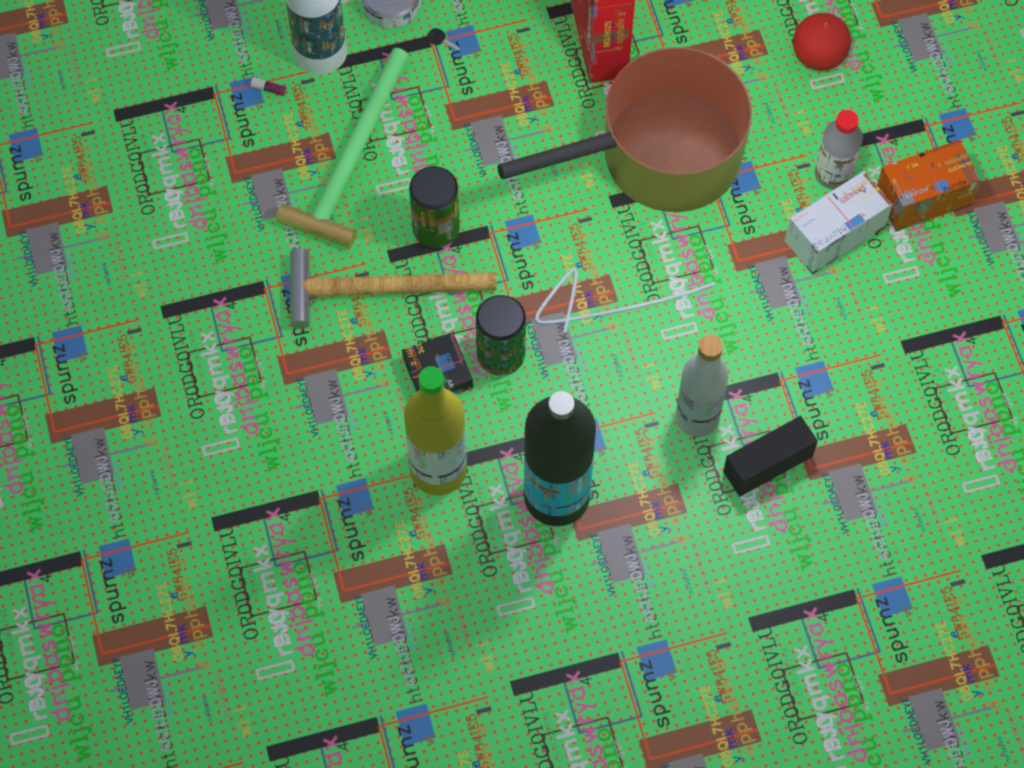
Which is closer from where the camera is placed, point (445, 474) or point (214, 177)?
point (445, 474)

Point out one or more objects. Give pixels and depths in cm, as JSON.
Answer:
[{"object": "battery", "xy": [268, 86], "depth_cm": 333.4}, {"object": "pot", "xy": [666, 131], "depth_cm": 331.6}]

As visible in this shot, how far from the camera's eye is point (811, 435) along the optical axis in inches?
121.01

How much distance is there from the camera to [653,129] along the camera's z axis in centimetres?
331.8

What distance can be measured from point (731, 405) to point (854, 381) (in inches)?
6.72

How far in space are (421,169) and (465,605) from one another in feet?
1.94

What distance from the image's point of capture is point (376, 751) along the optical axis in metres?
2.96

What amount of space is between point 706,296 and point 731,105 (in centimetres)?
28.3

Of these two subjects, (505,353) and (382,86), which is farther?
(382,86)

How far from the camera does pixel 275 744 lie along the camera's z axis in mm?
2967

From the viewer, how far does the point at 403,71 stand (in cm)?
336.0

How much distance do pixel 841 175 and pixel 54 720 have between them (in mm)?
1286

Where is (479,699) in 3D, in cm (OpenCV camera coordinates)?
(-4.1, 40.2, 299.1)

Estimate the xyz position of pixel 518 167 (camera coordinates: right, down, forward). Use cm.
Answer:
(0.9, -28.9, 313.9)

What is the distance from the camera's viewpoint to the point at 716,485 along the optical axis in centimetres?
310.7

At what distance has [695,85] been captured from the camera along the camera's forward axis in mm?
3316

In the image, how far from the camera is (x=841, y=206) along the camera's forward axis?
319.2cm

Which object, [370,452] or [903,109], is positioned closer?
[370,452]
